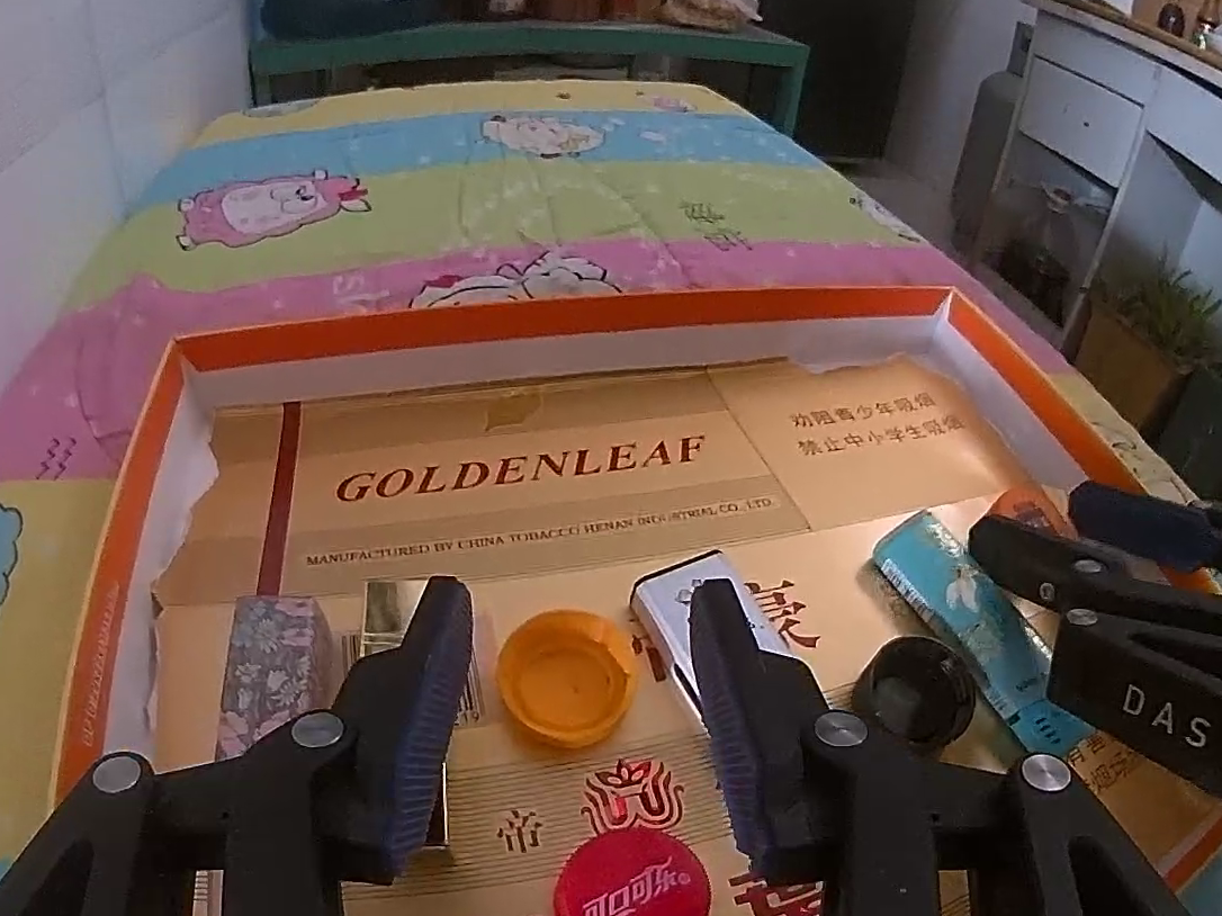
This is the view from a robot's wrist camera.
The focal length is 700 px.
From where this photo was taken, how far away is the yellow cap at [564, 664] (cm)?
14.7
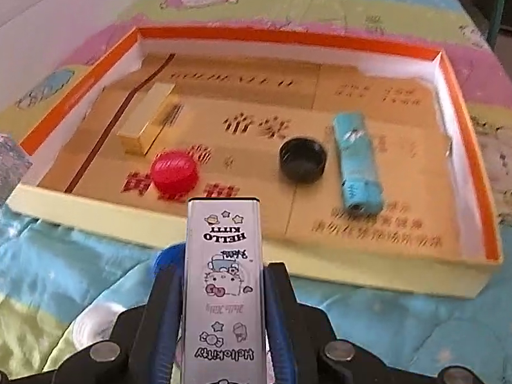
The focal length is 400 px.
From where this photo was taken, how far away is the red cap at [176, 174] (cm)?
24.2
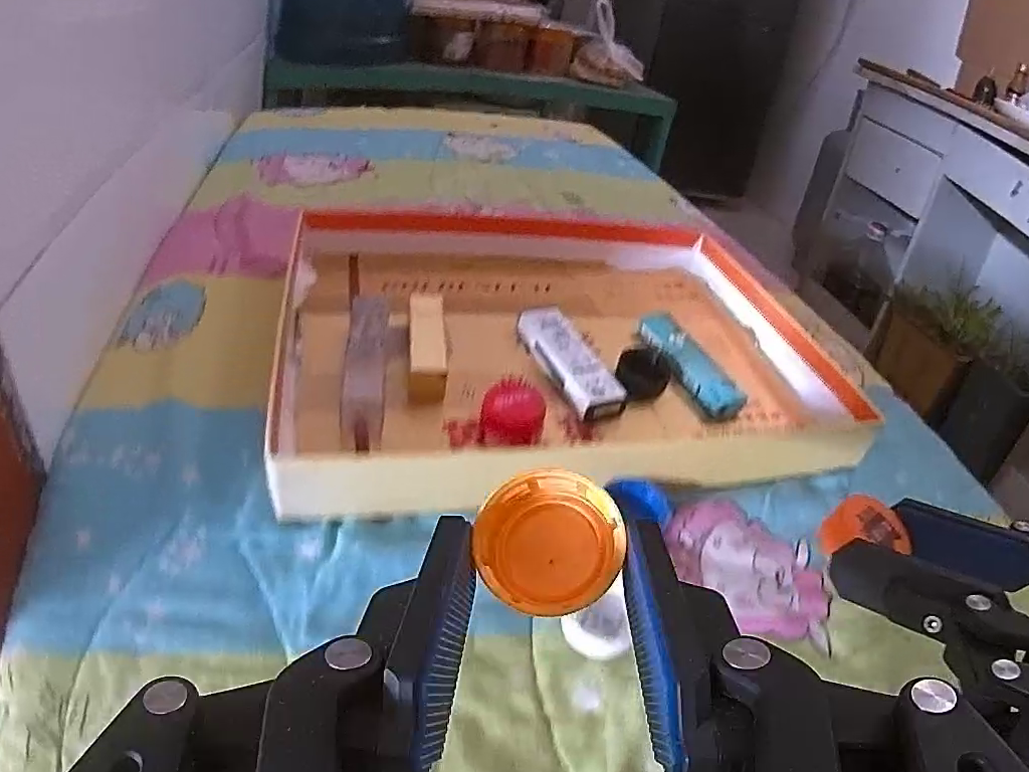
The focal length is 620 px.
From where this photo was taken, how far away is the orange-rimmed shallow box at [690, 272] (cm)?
46.9
